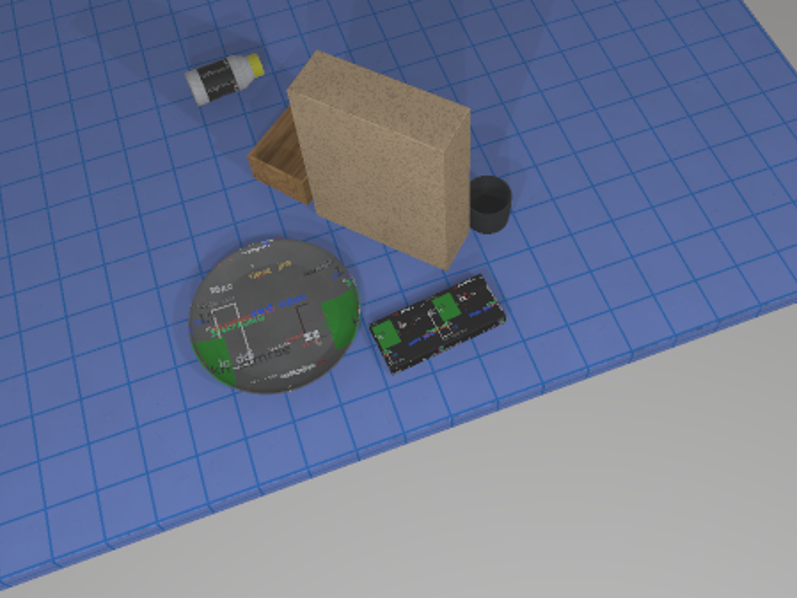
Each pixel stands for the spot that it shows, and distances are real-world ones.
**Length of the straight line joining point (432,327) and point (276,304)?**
17.8 centimeters

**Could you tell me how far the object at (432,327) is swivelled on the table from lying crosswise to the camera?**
25 degrees

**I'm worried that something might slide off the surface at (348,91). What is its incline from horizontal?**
0 degrees

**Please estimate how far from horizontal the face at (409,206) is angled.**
90 degrees

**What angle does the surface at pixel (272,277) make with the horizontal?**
0 degrees

